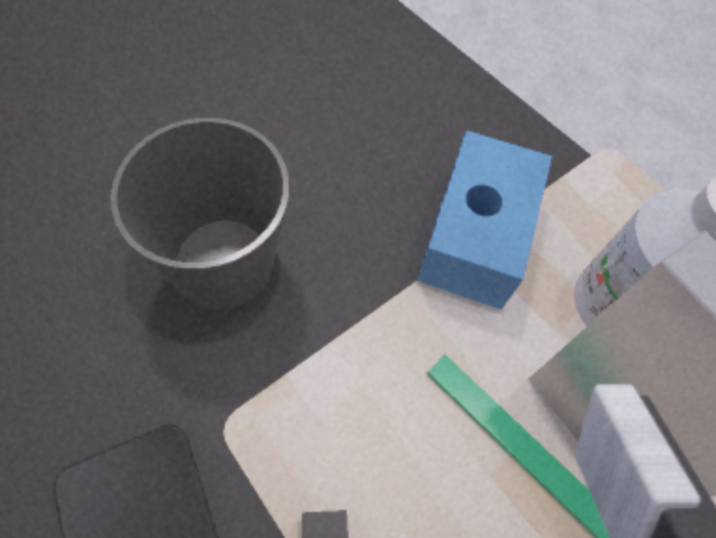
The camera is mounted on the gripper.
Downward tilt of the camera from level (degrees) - 65 degrees
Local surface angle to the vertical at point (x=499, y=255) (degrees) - 90 degrees
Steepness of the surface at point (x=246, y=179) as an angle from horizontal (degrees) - 81 degrees
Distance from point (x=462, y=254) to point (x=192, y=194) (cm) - 16.7 cm
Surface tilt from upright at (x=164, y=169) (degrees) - 9 degrees
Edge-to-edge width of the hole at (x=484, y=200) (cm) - 2.2 cm
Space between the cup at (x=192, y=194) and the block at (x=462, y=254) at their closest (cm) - 8.5 cm
